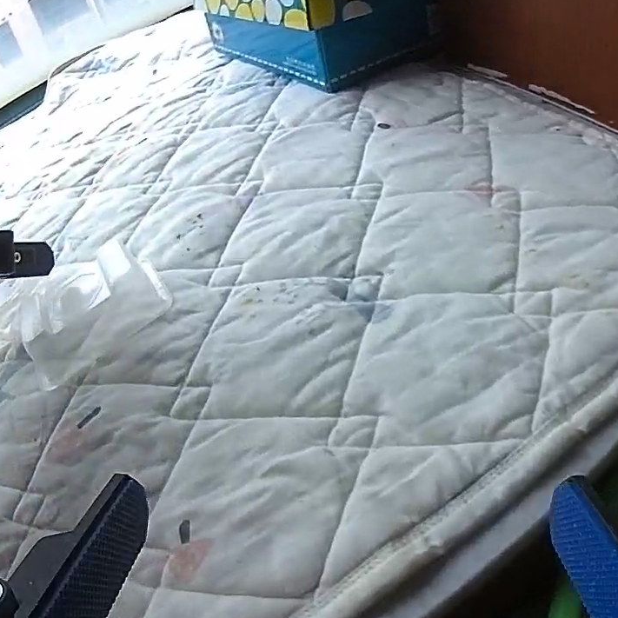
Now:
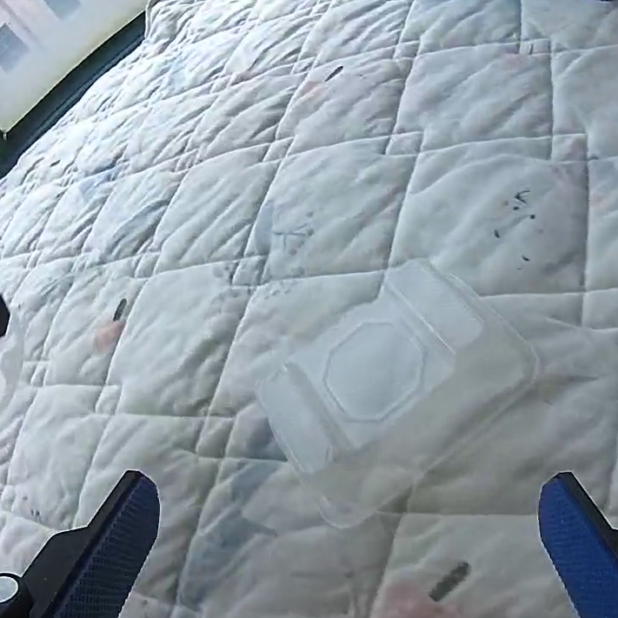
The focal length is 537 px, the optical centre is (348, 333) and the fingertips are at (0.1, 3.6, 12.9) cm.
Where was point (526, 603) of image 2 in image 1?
[123, 429]
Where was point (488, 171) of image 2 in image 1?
[191, 203]
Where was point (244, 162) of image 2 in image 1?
[69, 196]
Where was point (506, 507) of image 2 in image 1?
[130, 379]
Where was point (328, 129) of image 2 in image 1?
[122, 177]
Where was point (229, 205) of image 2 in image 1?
[51, 221]
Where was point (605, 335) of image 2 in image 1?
[217, 290]
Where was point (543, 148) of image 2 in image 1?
[233, 189]
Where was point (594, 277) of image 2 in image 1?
[225, 259]
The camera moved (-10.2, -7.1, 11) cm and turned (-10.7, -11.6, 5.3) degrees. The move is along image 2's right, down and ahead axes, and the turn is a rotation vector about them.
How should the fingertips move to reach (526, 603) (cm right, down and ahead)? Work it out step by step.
In image 1: (123, 429)
Lens distortion: too large to triangulate
Depth by eye ~ 13.4 cm
Right of the camera ~ 5.1 cm
Down from the camera ~ 7.8 cm
From the fingertips = (right, down, depth) - fingertips = (5.1, 7.8, 13.4) - (0.1, 3.6, 12.9) = (5.0, 4.2, 0.5) cm
Between the fingers? no
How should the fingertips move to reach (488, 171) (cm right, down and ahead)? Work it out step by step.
In image 1: (191, 203)
Lens distortion: too large to triangulate
Depth by eye ~ 21.0 cm
Right of the camera ~ 5.8 cm
Down from the camera ~ -6.7 cm
From the fingertips = (right, down, depth) - fingertips = (5.8, -6.7, 21.0) - (0.1, 3.6, 12.9) = (5.7, -10.3, 8.1) cm
Between the fingers? no
